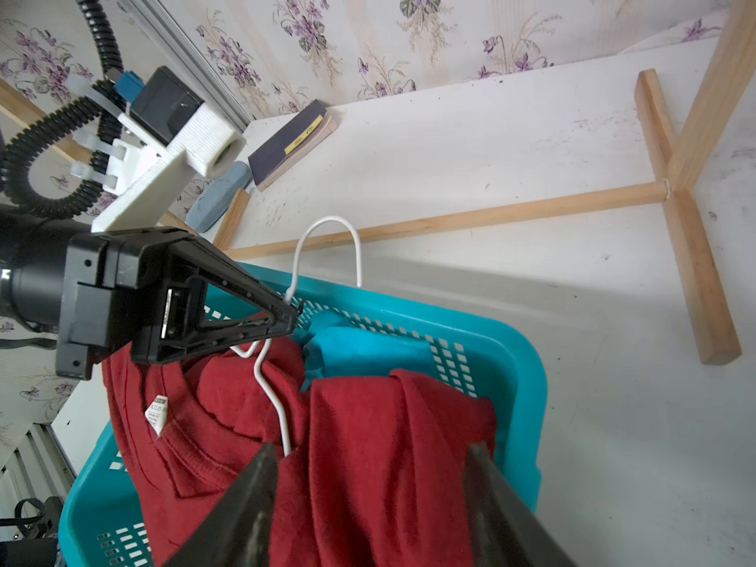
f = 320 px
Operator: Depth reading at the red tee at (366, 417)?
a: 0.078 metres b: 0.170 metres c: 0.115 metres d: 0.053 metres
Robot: b
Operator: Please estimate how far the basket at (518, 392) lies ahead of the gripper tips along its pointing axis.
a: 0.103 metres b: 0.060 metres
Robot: b
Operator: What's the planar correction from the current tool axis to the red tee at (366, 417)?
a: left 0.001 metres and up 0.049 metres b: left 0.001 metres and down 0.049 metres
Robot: b
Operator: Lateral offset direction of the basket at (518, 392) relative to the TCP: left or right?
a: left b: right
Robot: b
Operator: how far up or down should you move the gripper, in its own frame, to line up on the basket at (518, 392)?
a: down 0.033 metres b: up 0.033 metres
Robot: a
